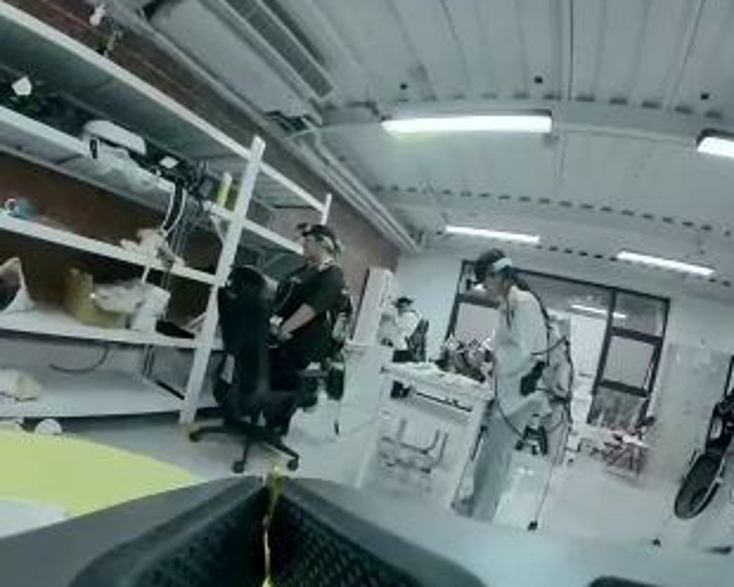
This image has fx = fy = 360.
distance to pixel (285,171) minus distance to pixel (285,195) = 2.3 ft.
sensor-to-pixel (226,190) distance = 7.2 ft.
pixel (297,34) or pixel (24,391) farther away = Pixel (297,34).
depth of pixel (84,76) = 4.3 ft.
